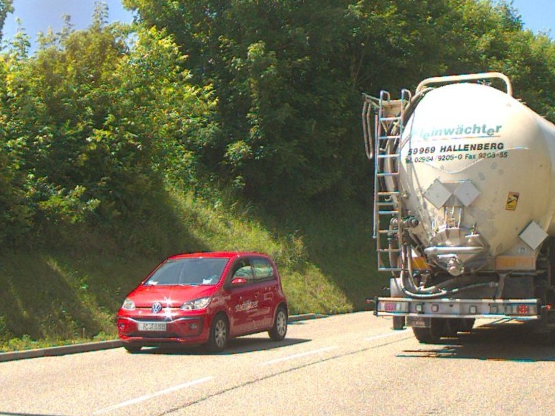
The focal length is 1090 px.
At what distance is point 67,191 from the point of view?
22.1 meters

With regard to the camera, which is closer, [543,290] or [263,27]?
[543,290]

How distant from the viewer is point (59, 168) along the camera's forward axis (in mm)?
22041

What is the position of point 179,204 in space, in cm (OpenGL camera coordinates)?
(-251, 7, -2796)

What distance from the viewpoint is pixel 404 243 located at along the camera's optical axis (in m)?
15.6

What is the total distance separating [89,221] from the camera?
22664 millimetres

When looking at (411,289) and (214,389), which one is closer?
(214,389)

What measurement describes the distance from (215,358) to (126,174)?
7776 millimetres

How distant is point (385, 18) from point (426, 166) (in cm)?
2168

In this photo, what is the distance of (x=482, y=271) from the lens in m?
15.5

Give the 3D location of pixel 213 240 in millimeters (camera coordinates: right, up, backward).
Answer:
(-1627, -778, -27727)

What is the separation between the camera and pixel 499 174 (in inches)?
588

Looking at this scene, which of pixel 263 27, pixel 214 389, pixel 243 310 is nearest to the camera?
pixel 214 389

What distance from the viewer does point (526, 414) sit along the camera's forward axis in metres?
10.3

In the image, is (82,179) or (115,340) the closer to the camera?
(115,340)

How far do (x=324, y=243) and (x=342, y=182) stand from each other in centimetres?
439

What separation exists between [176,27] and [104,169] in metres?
11.4

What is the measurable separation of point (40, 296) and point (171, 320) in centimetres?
355

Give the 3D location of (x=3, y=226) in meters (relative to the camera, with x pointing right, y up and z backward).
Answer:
(-4.96, -0.32, -19.71)

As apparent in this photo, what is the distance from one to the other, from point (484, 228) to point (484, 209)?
0.26m

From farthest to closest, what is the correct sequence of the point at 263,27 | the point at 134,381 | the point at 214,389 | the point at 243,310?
the point at 263,27
the point at 243,310
the point at 134,381
the point at 214,389

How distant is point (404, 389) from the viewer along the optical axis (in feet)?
40.5

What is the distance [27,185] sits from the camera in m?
19.4
